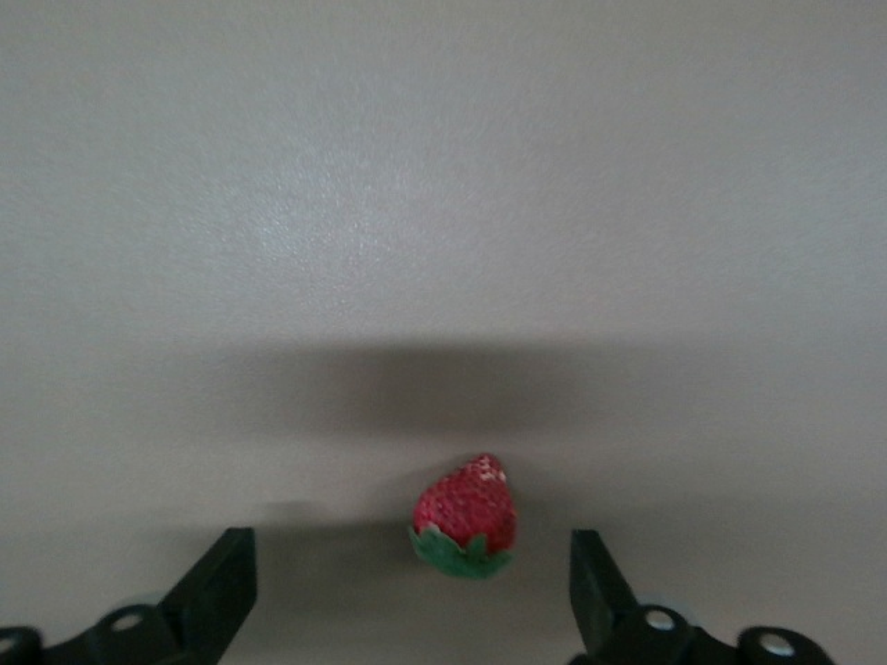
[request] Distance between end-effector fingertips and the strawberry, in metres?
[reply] 0.022 metres
